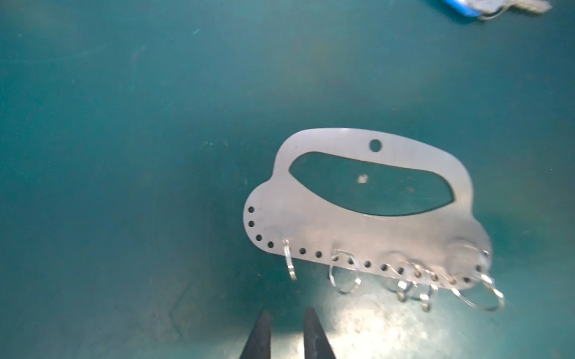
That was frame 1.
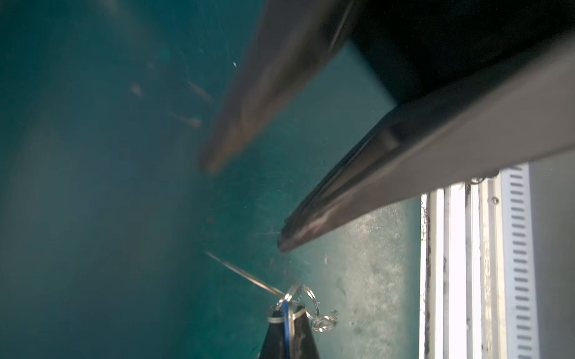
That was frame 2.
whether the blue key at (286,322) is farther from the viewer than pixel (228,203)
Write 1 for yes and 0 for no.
0
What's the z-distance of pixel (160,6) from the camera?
It's roughly 36.9 centimeters from the lens.
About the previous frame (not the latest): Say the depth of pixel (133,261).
About 13.0 centimeters from the camera.
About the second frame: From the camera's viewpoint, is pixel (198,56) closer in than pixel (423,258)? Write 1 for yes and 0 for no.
0
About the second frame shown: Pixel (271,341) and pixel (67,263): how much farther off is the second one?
I'd say 20.0 centimeters.
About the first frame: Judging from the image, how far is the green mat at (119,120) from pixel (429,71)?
Estimated: 20.9 centimeters.
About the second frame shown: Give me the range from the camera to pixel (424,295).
About 27.1 centimeters from the camera.
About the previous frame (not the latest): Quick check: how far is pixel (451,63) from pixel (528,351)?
It's about 17.1 centimeters.
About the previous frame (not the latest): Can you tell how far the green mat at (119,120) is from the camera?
It's roughly 14.5 centimeters from the lens.
